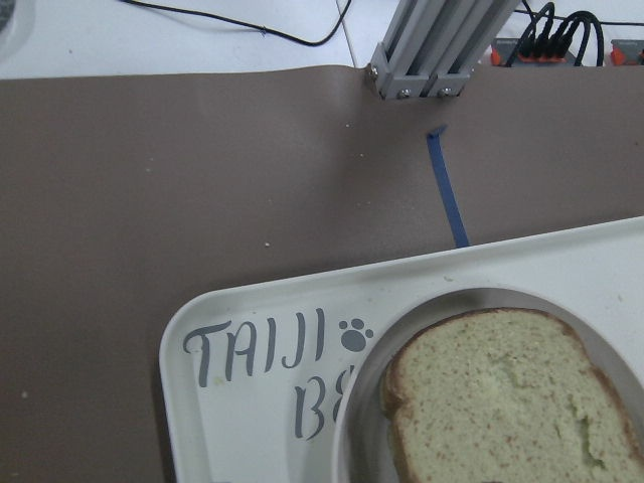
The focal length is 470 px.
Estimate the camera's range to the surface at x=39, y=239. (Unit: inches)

That's 10.2 inches.

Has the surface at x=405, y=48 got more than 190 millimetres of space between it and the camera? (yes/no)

yes

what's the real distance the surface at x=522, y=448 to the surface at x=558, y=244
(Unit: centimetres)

Approximately 16.7 centimetres.

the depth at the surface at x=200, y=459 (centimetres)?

It's about 23.4 centimetres away.

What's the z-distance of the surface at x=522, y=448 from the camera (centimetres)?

Estimated at 21.1 centimetres.

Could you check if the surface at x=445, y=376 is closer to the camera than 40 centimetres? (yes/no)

yes

